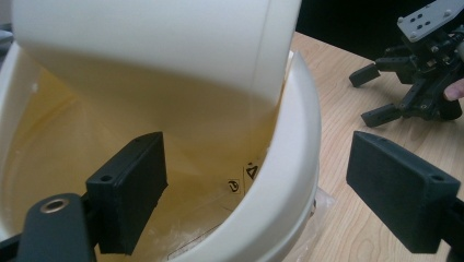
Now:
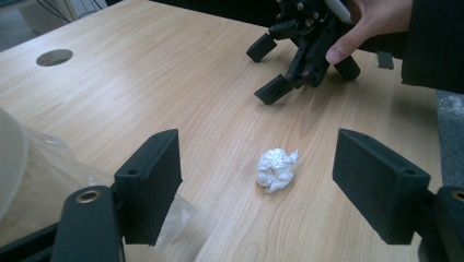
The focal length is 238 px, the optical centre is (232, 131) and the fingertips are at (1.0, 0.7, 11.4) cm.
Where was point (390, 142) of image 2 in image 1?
out of view
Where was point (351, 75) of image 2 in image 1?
[452, 116]
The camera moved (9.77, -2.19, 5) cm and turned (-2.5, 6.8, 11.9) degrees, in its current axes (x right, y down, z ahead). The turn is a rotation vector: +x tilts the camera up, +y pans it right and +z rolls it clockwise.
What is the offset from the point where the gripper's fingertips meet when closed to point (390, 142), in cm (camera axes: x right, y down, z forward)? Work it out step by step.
In image 1: out of view, so can't triangulate
Depth by eye: about 25.2 cm
Right of the camera: about 16.9 cm
Down from the camera: about 1.2 cm
From the fingertips = (right, down, depth) - fingertips = (16.9, 1.2, 25.2) - (1.0, 0.7, 11.4) = (15.9, 0.5, 13.8) cm
Would the fingertips close on that exact spot? no
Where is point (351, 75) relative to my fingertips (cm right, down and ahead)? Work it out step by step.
In image 1: (452, 116)
Lens distortion: small
Without the rotation = (452, 116) rotated by (2.5, -6.8, -11.9) degrees = (398, 69)
Parallax in x = 398 - 351 = 47 px
Pixels from centre = 398 - 232 = 166 px
Depth = (focal length * move right - pixels from centre * move ahead) / parallax = (238 * 9.77 - 166 * 5) / 47 = (2325.26 - 830) / 47 = 1495.26 / 47 = 31.8 cm
Right of the camera = (x - centre x) * depth / focal length = (351 - 232) * 31.8 / 238 = 15.9 cm
Down from the camera = (y - centre y) * depth / focal length = (75 - 131) * 31.8 / 238 = -7.5 cm
From the fingertips = (right, down, depth) - fingertips = (15.9, -7.5, 31.8) - (1.0, 0.7, 11.4) = (14.9, -8.2, 20.4) cm
Would the fingertips close on that exact spot? no
